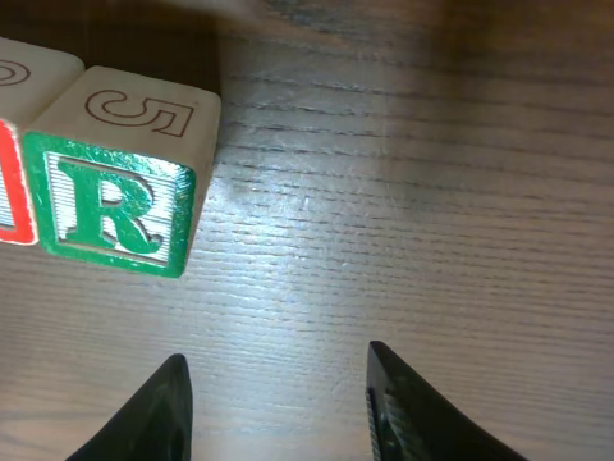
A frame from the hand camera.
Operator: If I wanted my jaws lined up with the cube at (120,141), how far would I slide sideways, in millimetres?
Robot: left: 24 mm
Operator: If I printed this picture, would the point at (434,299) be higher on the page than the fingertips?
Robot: yes
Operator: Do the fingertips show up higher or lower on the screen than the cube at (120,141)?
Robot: lower
